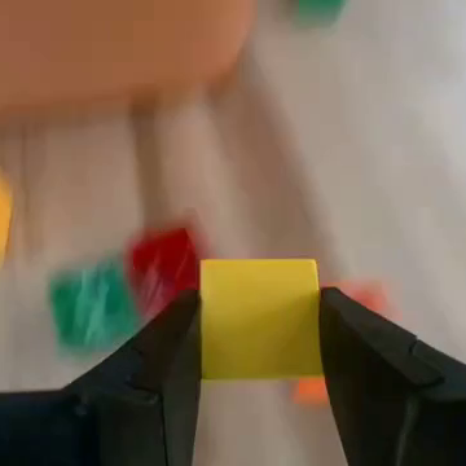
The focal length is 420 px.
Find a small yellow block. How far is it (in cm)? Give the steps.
Position in the image: (260, 293)
Edge pixels: (259, 261), (262, 377)
Apparent size = √((262 - 259)² + (377 - 261)²) = 116 px
Actual size ≈ 2.7 cm
Distance from the camera = focal length · actual size / apparent size = 420 · 2.7 / 116 = 9.8 cm
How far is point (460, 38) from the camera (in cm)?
27.0
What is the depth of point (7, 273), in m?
0.193
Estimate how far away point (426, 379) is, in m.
0.061
